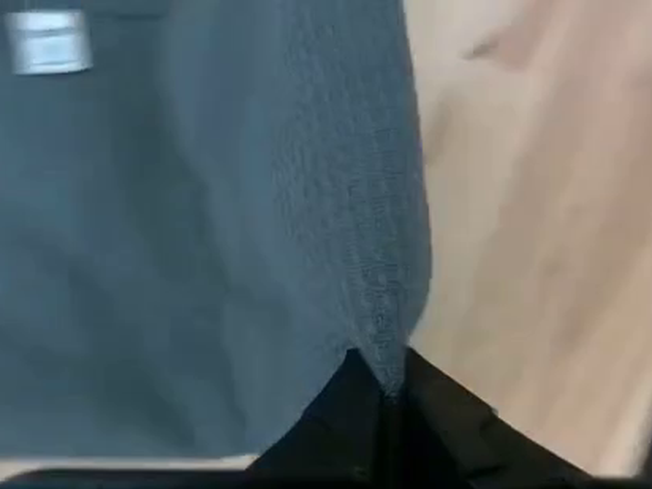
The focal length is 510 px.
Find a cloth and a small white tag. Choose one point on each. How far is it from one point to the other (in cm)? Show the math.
Cloth: pixel (189, 235), depth ≈ 25.1 cm
Small white tag: pixel (48, 37), depth ≈ 25.1 cm
Difference in the image plane ≈ 12.1 cm
Depth difference = 25.1 − 25.1 = 0.0 cm
Straight-line distance = √(difference in the image plane² + depth difference²) = √(12.1² + 0.0²) = 12.1 cm
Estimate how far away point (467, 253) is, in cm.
24.9
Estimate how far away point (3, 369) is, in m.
0.250
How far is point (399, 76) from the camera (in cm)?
11.5
